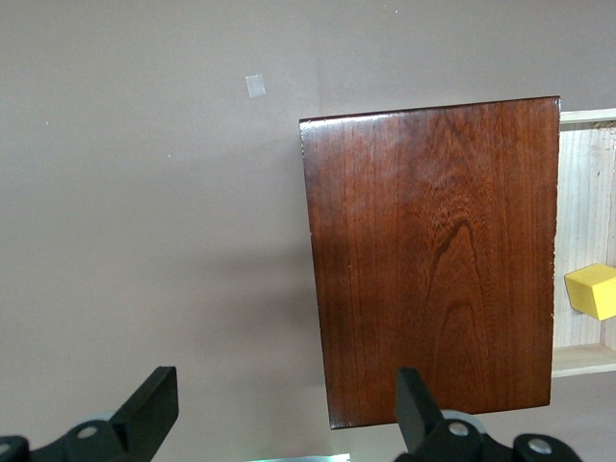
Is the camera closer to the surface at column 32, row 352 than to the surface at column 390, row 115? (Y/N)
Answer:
N
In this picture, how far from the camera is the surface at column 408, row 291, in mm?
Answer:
394 millimetres
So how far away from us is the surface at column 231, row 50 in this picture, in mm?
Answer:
539 millimetres
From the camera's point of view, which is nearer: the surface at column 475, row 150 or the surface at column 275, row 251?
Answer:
the surface at column 475, row 150
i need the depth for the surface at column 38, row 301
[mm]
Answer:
605 millimetres
